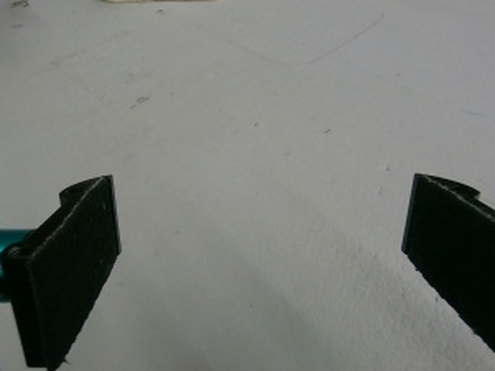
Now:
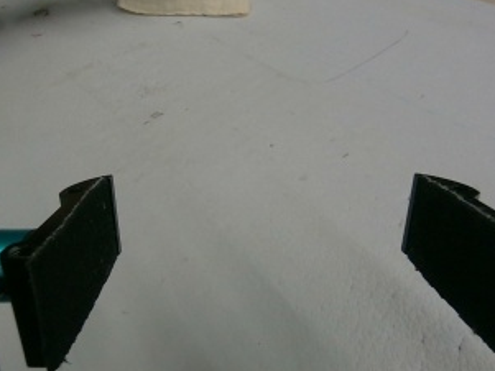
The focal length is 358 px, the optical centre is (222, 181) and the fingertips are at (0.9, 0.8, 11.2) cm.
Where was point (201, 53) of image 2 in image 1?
[182, 38]
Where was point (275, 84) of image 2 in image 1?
[256, 66]
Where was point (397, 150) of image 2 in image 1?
[376, 125]
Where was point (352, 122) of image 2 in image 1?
[333, 100]
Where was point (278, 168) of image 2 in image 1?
[263, 145]
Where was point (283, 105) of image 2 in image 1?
[266, 86]
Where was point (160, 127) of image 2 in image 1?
[146, 111]
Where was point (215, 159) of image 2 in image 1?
[202, 140]
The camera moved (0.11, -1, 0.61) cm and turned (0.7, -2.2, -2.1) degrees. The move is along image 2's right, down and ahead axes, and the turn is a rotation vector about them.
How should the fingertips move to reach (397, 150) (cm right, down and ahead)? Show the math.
In image 1: (376, 125)
Lens distortion: small
Without the rotation = (376, 125) rotated by (-0.7, 2.2, 2.1) degrees = (394, 135)
Parallax in y = 135 - 150 = -15 px
Pixels from centre = 135 - 181 = -46 px
Depth = (focal length × move down - pixels from centre × move ahead) / parallax = (358 × (-1) - (-46) × 0.61) / (-15) = (-358 - (-28.06)) / (-15) = -329.94 / (-15) = 22.0 cm
Right of the camera = (x - centre x) × depth / focal length = (397 - 222) × 22.0 / 358 = 10.8 cm
Down from the camera = (y - centre y) × depth / focal length = (150 - 181) × 22.0 / 358 = -1.9 cm
From the fingertips = (right, down, depth) - fingertips = (10.8, -1.9, 22.0) - (0.9, 0.8, 11.2) = (9.9, -2.7, 10.8) cm
Would closing now pinch that exact spot? no
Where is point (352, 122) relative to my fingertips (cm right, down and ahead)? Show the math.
In image 1: (333, 100)
Lens distortion: small
Without the rotation = (333, 100) rotated by (-0.7, 2.2, 2.1) degrees = (351, 108)
Parallax in y = 108 - 122 = -14 px
Pixels from centre = 108 - 181 = -73 px
Depth = (focal length × move down - pixels from centre × move ahead) / parallax = (358 × (-1) - (-73) × 0.61) / (-14) = (-358 - (-44.53)) / (-14) = -313.47 / (-14) = 22.4 cm
Right of the camera = (x - centre x) × depth / focal length = (352 - 222) × 22.4 / 358 = 8.1 cm
Down from the camera = (y - centre y) × depth / focal length = (122 - 181) × 22.4 / 358 = -3.7 cm
From the fingertips = (right, down, depth) - fingertips = (8.1, -3.7, 22.4) - (0.9, 0.8, 11.2) = (7.2, -4.5, 11.2) cm
Would closing now pinch that exact spot? no
